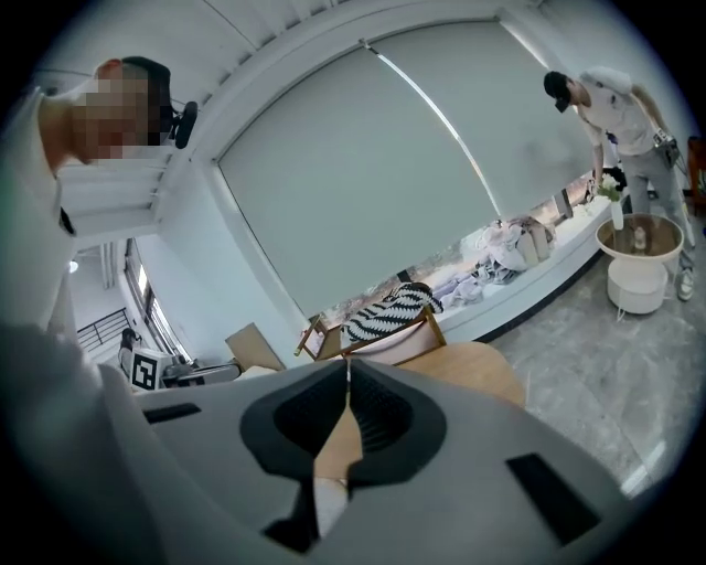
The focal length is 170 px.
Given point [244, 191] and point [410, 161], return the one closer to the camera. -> Point [410, 161]
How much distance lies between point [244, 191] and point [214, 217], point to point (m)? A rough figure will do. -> Around 0.35 m
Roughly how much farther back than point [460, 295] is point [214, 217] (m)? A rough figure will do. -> Around 0.15 m
